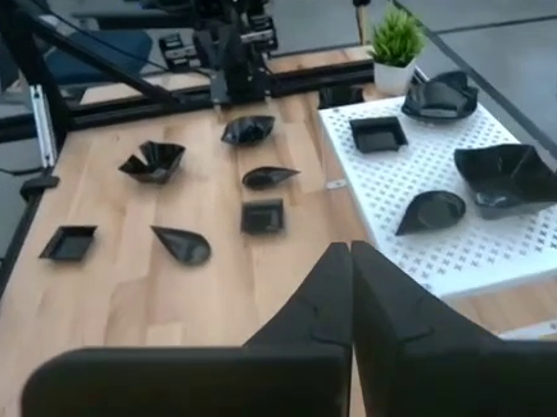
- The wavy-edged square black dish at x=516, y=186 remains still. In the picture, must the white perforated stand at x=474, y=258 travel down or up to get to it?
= up
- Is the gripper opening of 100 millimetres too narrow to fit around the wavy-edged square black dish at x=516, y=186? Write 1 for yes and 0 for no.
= 0
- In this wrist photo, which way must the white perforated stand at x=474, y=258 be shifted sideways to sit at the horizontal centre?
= left
